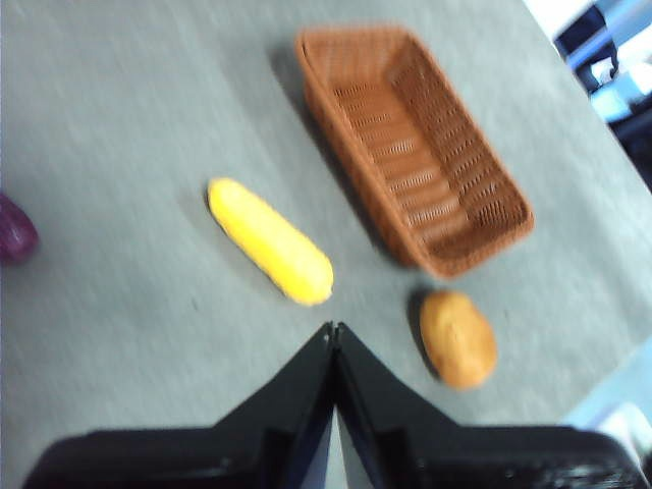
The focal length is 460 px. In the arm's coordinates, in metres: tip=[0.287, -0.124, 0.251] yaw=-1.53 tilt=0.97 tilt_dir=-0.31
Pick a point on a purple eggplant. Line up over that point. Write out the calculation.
Purple eggplant: pixel (18, 236)
Going straight down, the gripper lands at: (179, 442)
Offset right in the picture ~ -0.126 m
Offset up in the picture ~ 0.112 m
Picture right, in the arm's axes = (cos(yaw), sin(yaw)) = (cos(-1.53), sin(-1.53)) = (0.041, -0.999)
Picture up, in the arm's axes = (-sin(yaw), cos(yaw)) = (0.999, 0.041)
Move = offset right * picture right + offset up * picture up = -0.126 * (0.041, -0.999) + 0.112 * (0.999, 0.041) = (0.107, 0.130) m
Target = tip + move = (0.287, -0.124) + (0.107, 0.130) = (0.394, 0.006) m
Distance to move = sqrt(0.107**2 + 0.130**2) = 0.168 m
Already lined up (within 0.02 m)? 0.168 >= 0.02, so no
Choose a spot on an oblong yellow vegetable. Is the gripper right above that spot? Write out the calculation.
Oblong yellow vegetable: pixel (277, 247)
Going straight down, the gripper lands at: (179, 442)
Offset right in the picture ~ 0.047 m
Offset up in the picture ~ 0.145 m
Picture right, in the arm's axes = (cos(yaw), sin(yaw)) = (cos(-1.53), sin(-1.53)) = (0.041, -0.999)
Picture up, in the arm's axes = (-sin(yaw), cos(yaw)) = (0.999, 0.041)
Move = offset right * picture right + offset up * picture up = 0.047 * (0.041, -0.999) + 0.145 * (0.999, 0.041) = (0.147, -0.041) m
Target = tip + move = (0.287, -0.124) + (0.147, -0.041) = (0.434, -0.165) m
Distance to move = sqrt(0.147**2 + (-0.041)**2) = 0.153 m
Lined up (within 0.02 m)? 0.153 >= 0.02, so no
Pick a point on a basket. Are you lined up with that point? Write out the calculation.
Basket: pixel (442, 201)
Going straight down, the gripper lands at: (179, 442)
Offset right in the picture ~ 0.260 m
Offset up in the picture ~ 0.281 m
Picture right, in the arm's axes = (cos(yaw), sin(yaw)) = (cos(-1.53), sin(-1.53)) = (0.041, -0.999)
Picture up, in the arm's axes = (-sin(yaw), cos(yaw)) = (0.999, 0.041)
Move = offset right * picture right + offset up * picture up = 0.260 * (0.041, -0.999) + 0.281 * (0.999, 0.041) = (0.291, -0.248) m
Target = tip + move = (0.287, -0.124) + (0.291, -0.248) = (0.578, -0.372) m
Distance to move = sqrt(0.291**2 + (-0.248)**2) = 0.382 m
Lined up (within 0.02 m)? 0.382 >= 0.02, so no
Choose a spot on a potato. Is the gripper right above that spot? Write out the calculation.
Potato: pixel (458, 338)
Going straight down, the gripper lands at: (179, 442)
Offset right in the picture ~ 0.219 m
Offset up in the picture ~ 0.091 m
Picture right, in the arm's axes = (cos(yaw), sin(yaw)) = (cos(-1.53), sin(-1.53)) = (0.041, -0.999)
Picture up, in the arm's axes = (-sin(yaw), cos(yaw)) = (0.999, 0.041)
Move = offset right * picture right + offset up * picture up = 0.219 * (0.041, -0.999) + 0.091 * (0.999, 0.041) = (0.100, -0.215) m
Target = tip + move = (0.287, -0.124) + (0.100, -0.215) = (0.387, -0.339) m
Distance to move = sqrt(0.100**2 + (-0.215)**2) = 0.237 m
Lined up (within 0.02 m)? 0.237 >= 0.02, so no
